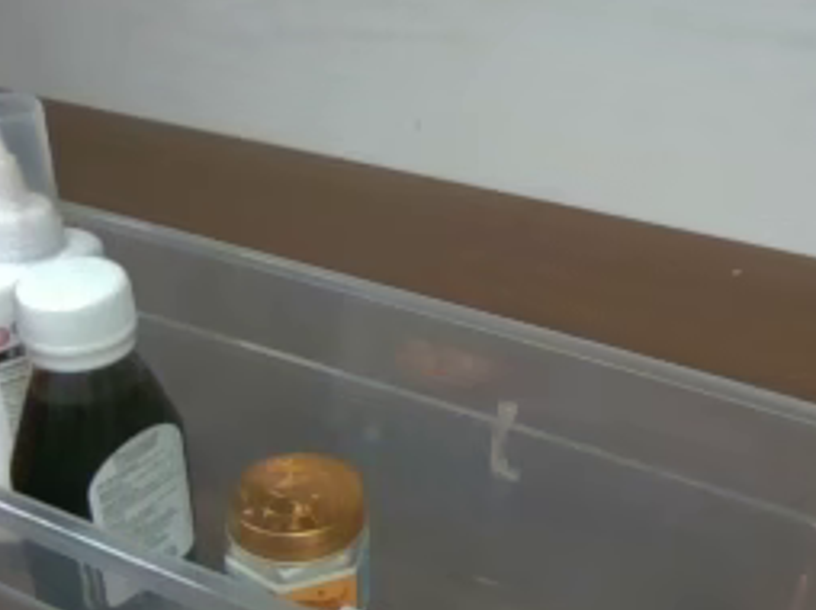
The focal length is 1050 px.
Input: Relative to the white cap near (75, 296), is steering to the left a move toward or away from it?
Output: Toward.
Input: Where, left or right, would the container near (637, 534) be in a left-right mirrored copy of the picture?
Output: Left.
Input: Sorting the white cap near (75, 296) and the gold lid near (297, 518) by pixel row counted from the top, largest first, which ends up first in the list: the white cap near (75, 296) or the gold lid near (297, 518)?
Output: The gold lid.
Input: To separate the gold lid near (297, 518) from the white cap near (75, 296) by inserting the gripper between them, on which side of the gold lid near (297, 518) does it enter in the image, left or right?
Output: Left.
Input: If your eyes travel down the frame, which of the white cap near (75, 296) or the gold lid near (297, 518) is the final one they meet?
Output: The gold lid.
